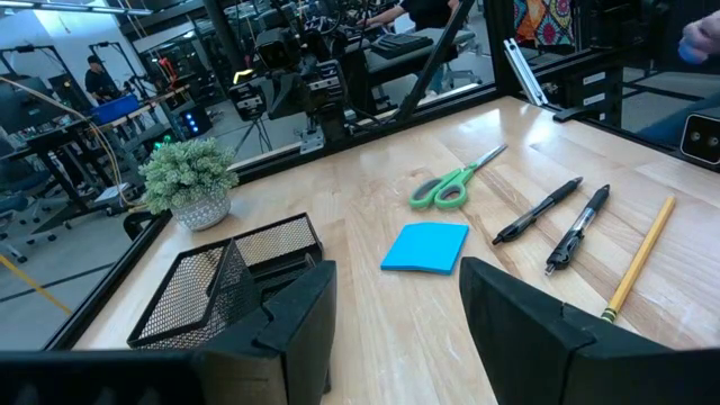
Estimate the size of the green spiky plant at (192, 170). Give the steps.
Real size ~ 13.1 cm
Opposite edges: (145, 182), (230, 161)
Apparent size = sqrt((230 - 145)**2 + (182 - 161)**2) = 88 px
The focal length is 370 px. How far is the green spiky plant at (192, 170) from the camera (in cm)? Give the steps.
Depth = focal length * real size / apparent size = 370 * 13.1 / 88 = 55.1 cm
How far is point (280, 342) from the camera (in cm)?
6.0
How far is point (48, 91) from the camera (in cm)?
384.3
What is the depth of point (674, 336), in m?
0.229
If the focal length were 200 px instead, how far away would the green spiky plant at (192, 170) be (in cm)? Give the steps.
Depth = focal length * real size / apparent size = 200 * 13.1 / 88 = 29.8 cm
